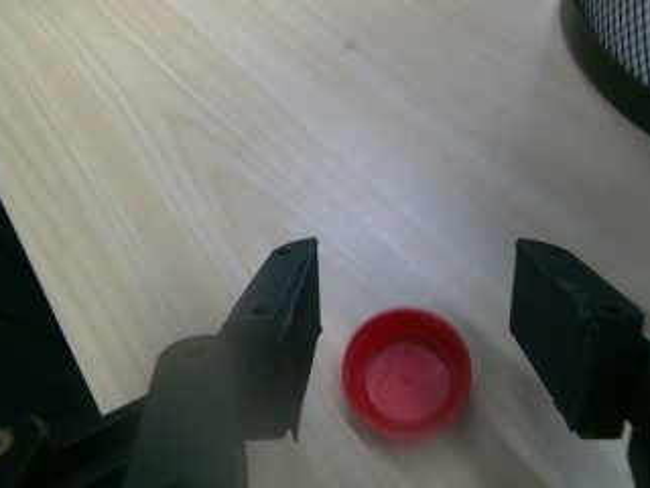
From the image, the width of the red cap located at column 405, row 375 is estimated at 0.03 metres.
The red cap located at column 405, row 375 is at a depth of 0.12 metres.
